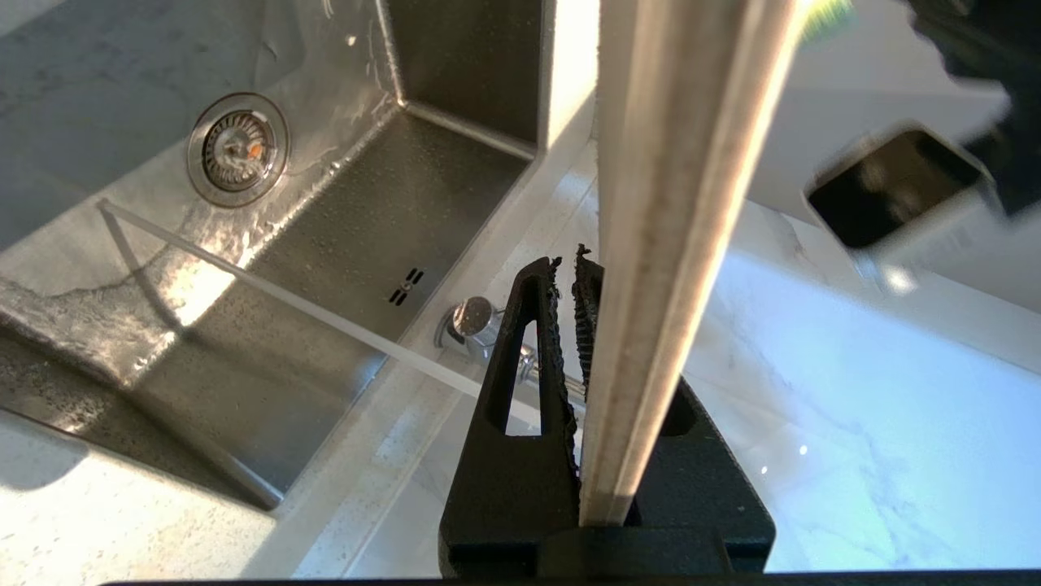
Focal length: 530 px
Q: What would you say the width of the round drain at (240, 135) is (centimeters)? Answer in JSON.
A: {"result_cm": 9.5}
